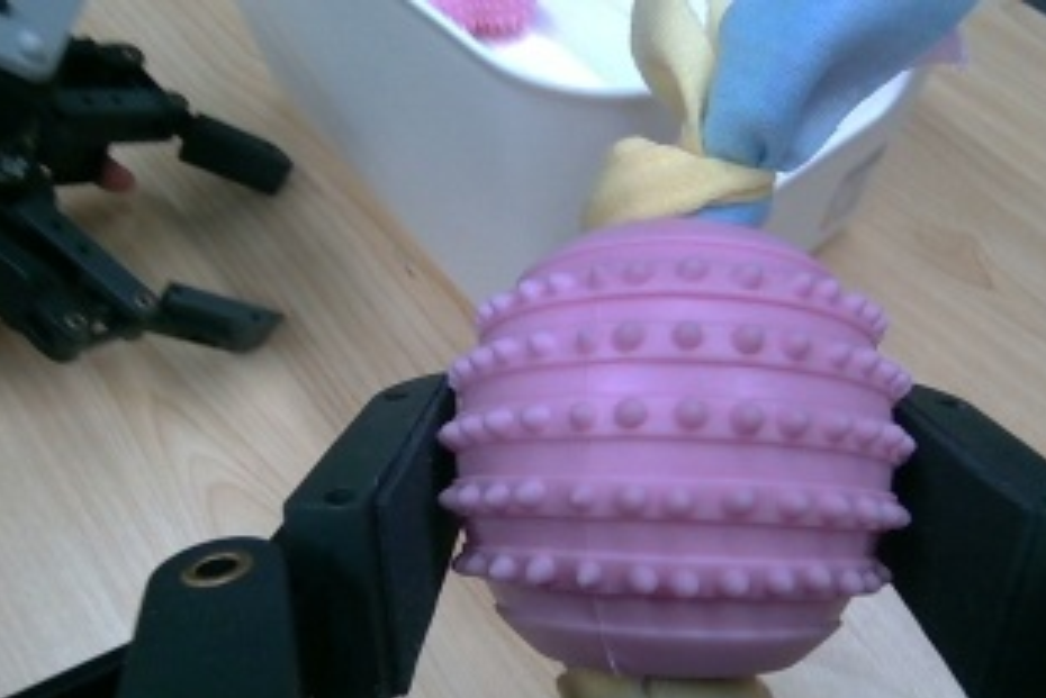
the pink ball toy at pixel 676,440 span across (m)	0.051
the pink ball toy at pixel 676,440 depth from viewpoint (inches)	2.8
